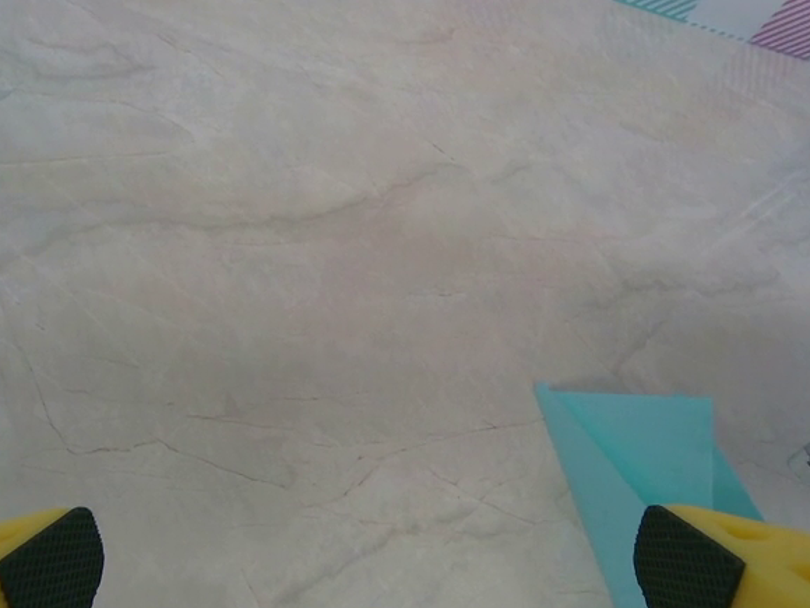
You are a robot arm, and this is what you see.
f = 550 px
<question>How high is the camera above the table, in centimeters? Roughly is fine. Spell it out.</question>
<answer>Twenty-five centimetres.</answer>
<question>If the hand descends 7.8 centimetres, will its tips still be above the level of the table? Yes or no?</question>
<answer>Yes.</answer>
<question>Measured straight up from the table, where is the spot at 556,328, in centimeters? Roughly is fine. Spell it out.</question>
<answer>Zero centimetres.</answer>
